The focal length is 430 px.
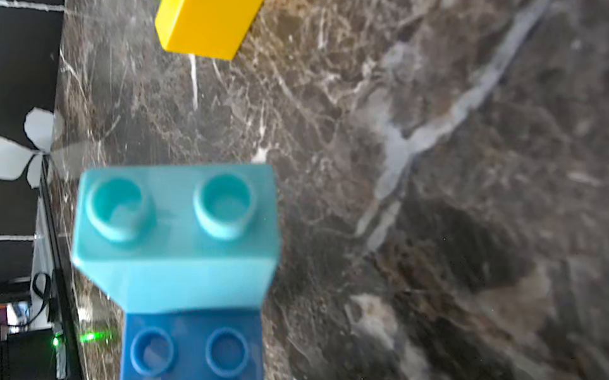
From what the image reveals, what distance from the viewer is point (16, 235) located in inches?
25.82

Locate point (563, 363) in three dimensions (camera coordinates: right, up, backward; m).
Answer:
(0.045, -0.029, -0.094)

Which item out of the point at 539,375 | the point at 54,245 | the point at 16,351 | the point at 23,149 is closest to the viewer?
the point at 539,375

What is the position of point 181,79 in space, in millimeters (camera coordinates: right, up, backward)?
(-64, 54, -214)

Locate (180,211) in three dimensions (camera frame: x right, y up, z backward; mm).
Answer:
(-20, -3, -66)

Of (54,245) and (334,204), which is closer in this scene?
(334,204)

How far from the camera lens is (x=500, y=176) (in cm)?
10.2

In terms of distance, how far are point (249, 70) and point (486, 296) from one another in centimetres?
10.7

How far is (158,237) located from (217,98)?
13.0cm

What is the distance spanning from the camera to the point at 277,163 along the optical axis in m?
0.155

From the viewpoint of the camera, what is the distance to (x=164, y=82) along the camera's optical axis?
0.230m

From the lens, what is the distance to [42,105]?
55.8 centimetres

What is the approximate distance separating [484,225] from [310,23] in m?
0.076

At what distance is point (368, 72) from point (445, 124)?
2.7cm

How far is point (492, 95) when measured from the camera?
0.102 metres

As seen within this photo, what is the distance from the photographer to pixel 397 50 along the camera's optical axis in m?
0.119

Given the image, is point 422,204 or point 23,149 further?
point 23,149

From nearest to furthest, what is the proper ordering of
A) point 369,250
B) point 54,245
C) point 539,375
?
point 539,375, point 369,250, point 54,245

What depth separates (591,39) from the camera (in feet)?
0.297

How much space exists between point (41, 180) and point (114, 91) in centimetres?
41.4

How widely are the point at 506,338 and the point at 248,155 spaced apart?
0.099m

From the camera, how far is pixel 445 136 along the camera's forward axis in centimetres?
11.0

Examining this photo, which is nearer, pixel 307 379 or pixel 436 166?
pixel 436 166
